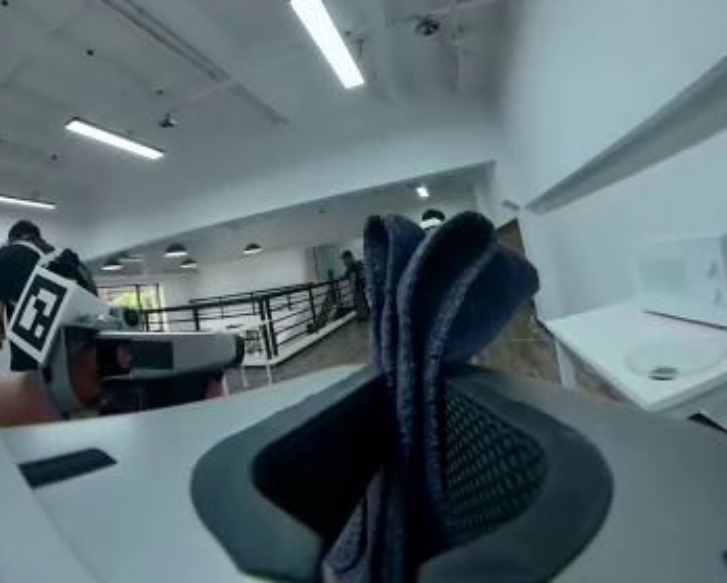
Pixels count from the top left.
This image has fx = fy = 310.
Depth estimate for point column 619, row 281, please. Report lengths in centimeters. 174.8 cm
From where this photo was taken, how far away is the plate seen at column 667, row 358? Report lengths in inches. 22.6 in
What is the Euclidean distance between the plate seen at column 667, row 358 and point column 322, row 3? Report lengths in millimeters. 2444 mm
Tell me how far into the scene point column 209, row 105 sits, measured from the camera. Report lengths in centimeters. 352.7 cm
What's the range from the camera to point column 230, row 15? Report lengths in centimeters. 204.5 cm
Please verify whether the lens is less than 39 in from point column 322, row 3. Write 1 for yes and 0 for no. 0
